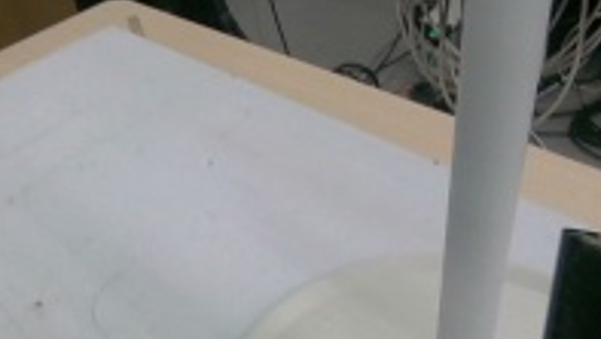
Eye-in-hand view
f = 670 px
Input: Camera-to-stand pole @ (480, 163) range?
Output: 18.9 centimetres
Input: When you look at this photo, can you tell me which of the two, the spot at pixel (190, 239) or the spot at pixel (114, 59), is positioned farther away from the camera that took it?
Output: the spot at pixel (114, 59)
Input: I want to know how far the spot at pixel (105, 22) is from the camera.
Output: 71.9 centimetres
